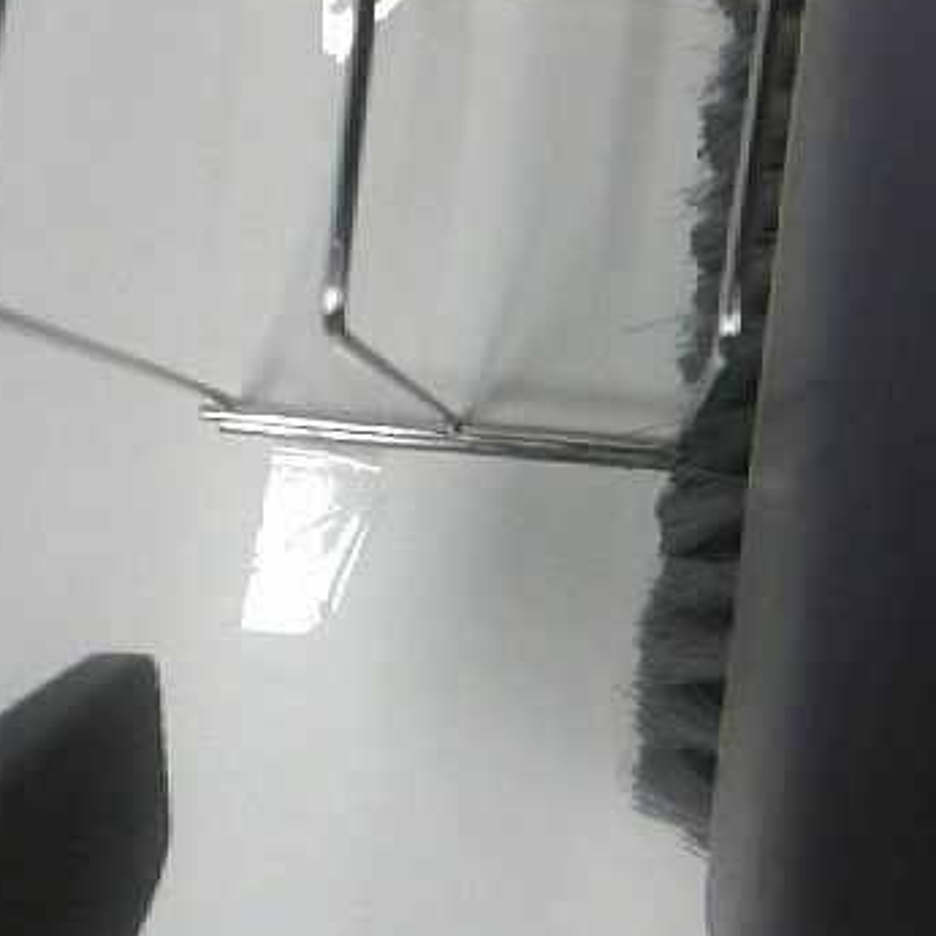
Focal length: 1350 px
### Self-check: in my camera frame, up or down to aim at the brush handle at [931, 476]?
Up.

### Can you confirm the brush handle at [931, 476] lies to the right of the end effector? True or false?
True.

